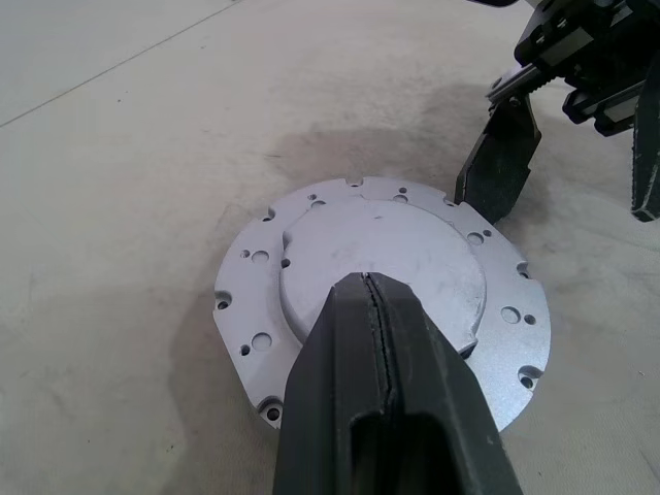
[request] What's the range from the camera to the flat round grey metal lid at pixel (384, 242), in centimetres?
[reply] 12.5 centimeters
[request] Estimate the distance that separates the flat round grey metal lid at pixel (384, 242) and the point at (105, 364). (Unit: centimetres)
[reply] 10.1 centimeters
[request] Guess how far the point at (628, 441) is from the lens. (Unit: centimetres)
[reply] 12.3 centimeters
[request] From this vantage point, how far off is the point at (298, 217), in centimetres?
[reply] 14.0 centimeters
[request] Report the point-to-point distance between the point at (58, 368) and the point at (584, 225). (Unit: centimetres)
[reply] 22.0 centimeters
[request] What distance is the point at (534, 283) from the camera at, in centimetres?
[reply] 12.4 centimeters
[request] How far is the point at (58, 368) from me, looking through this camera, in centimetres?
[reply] 13.4 centimeters
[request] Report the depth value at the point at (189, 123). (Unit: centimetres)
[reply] 22.9 centimeters
